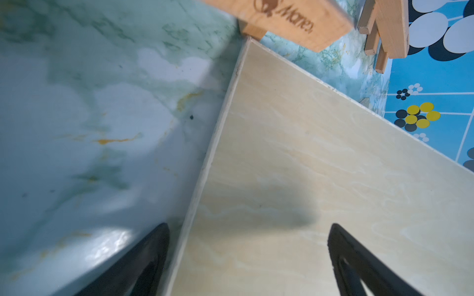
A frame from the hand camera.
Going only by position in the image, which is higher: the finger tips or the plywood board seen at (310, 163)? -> The plywood board seen at (310, 163) is higher in the image.
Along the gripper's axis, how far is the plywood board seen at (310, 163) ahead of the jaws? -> It's 1.9 in.
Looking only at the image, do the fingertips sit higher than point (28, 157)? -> No.
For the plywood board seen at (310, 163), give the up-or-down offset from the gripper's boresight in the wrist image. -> It's 0.5 in up.
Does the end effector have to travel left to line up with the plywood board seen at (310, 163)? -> No
